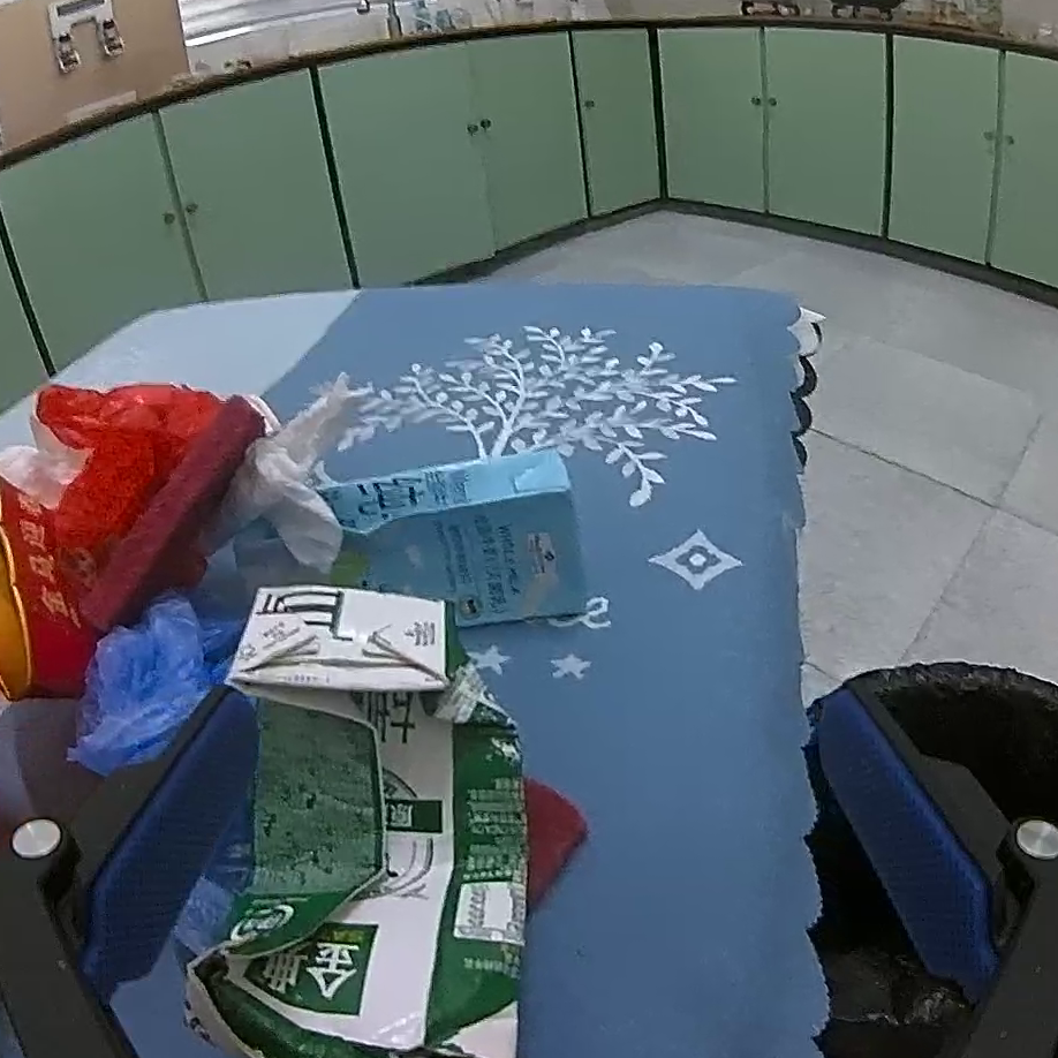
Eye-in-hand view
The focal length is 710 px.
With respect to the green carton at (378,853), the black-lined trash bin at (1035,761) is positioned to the right in the frame.
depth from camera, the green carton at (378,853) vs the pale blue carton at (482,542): closer
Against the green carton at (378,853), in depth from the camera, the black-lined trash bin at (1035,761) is farther.
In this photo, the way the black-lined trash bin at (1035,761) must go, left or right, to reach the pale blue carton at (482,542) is left.
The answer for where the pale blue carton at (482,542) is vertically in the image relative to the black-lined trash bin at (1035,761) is up.
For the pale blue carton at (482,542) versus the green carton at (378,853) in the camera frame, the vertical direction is up.
